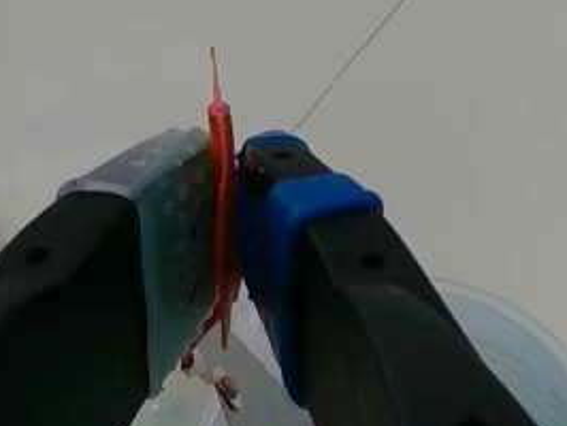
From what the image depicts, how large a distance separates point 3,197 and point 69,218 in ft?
0.970

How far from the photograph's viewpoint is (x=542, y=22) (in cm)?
32.9

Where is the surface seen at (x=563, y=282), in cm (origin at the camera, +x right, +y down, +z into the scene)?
(9.4, 2.3, 27.9)

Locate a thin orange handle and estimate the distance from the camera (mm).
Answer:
(224,190), 125 mm

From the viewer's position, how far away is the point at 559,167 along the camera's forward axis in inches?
11.77

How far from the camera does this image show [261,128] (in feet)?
1.145

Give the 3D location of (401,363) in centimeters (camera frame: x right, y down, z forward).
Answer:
(1.0, 1.3, 7.4)

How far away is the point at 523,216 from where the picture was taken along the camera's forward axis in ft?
0.966

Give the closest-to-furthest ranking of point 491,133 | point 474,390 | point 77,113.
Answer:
point 474,390, point 491,133, point 77,113

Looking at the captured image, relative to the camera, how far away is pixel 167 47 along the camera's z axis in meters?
0.389

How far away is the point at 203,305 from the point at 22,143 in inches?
11.33

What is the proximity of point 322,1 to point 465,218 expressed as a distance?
0.130 metres

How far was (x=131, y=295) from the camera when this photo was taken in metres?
0.102

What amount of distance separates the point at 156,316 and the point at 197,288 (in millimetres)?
14

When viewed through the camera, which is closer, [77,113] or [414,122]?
[414,122]

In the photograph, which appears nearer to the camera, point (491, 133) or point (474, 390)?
point (474, 390)

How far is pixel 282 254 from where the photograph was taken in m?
0.105

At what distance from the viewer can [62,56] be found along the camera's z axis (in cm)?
40.9
